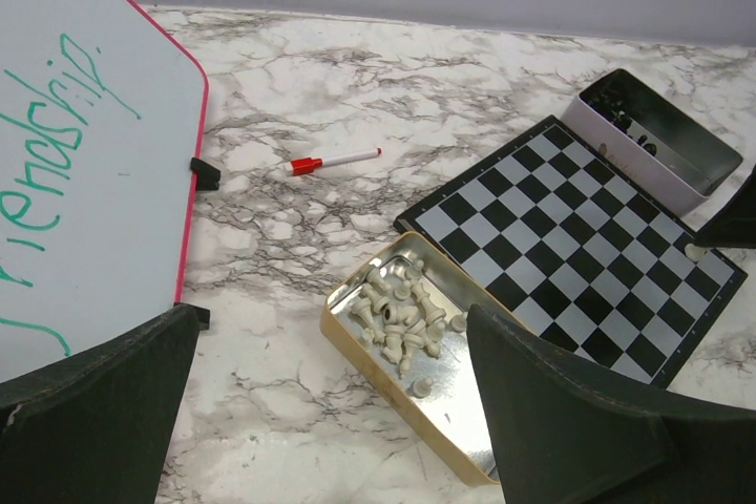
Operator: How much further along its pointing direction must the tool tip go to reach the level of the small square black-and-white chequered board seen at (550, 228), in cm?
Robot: approx. 25 cm
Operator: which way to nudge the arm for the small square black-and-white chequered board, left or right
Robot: right
